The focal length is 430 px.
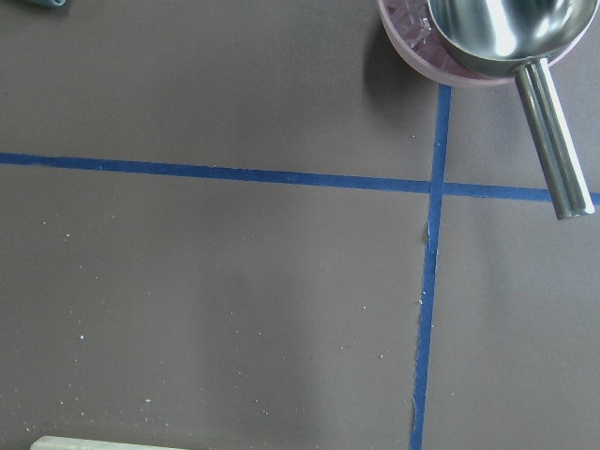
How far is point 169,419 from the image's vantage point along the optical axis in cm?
37.6

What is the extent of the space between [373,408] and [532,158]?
244 mm

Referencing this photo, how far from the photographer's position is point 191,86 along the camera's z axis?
0.37 metres

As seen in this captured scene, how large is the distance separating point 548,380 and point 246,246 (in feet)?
0.90

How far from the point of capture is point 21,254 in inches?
15.12

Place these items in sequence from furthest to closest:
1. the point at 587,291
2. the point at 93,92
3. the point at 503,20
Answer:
the point at 93,92, the point at 587,291, the point at 503,20

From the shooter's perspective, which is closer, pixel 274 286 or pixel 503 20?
pixel 503 20

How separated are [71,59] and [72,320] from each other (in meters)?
0.23

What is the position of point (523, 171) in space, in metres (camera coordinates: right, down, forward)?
(0.181, -0.043, 0.353)

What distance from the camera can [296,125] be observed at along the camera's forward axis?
0.36 m

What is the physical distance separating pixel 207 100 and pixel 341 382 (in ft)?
0.87

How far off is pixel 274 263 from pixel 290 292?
27 millimetres

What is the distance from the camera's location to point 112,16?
375 millimetres

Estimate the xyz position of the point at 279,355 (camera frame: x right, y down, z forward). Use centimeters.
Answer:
(-1.8, 11.3, 36.9)

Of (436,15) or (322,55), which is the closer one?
(436,15)

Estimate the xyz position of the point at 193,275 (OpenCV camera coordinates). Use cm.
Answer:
(-9.3, 4.4, 37.3)

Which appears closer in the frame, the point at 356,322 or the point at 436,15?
the point at 436,15

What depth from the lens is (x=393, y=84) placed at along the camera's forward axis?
0.36 metres

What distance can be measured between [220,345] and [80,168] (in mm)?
197

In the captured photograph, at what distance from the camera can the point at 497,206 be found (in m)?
0.35

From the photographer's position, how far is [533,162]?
0.35 meters

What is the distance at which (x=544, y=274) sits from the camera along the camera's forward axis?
35.4 centimetres

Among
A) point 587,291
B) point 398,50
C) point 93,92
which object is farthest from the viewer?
point 93,92
